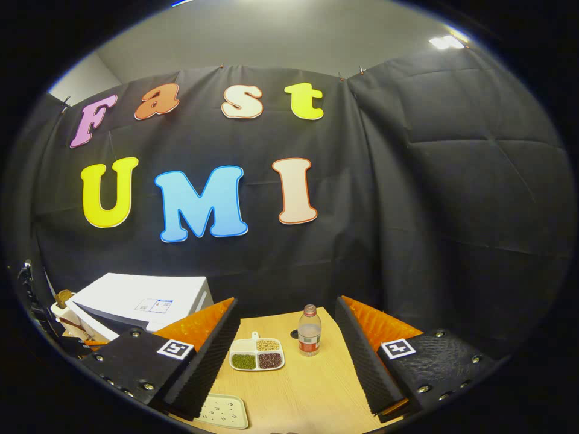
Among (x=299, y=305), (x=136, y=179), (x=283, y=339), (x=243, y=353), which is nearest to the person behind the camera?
(x=243, y=353)

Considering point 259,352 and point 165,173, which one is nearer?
point 259,352

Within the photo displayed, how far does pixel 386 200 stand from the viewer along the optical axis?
2.223 ft

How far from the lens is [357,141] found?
77.4cm

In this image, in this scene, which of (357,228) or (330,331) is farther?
(357,228)

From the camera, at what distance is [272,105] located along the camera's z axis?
0.719 m

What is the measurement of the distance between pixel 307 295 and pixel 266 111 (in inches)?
35.81

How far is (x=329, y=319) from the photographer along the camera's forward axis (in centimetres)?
59.1

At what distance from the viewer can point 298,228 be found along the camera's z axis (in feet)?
2.445

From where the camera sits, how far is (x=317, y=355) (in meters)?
0.406

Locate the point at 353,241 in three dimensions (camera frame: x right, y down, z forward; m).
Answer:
(0.265, 0.114, 0.764)

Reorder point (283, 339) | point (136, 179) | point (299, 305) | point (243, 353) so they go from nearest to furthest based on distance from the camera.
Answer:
point (243, 353)
point (283, 339)
point (136, 179)
point (299, 305)

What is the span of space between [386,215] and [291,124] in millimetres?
580

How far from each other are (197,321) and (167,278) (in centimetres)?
49.1

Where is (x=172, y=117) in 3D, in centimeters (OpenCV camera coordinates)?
(-48.2, -46.9, 58.7)

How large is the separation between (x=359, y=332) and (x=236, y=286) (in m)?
0.675

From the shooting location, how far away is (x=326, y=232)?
77.0 cm

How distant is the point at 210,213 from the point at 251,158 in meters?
0.280

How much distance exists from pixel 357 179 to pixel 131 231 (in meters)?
0.951

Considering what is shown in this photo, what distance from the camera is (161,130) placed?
57.7 cm

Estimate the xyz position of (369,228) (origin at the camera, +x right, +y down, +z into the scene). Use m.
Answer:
(0.336, 0.055, 0.760)

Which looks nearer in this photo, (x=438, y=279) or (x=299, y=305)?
(x=438, y=279)

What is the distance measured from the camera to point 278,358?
0.394 metres
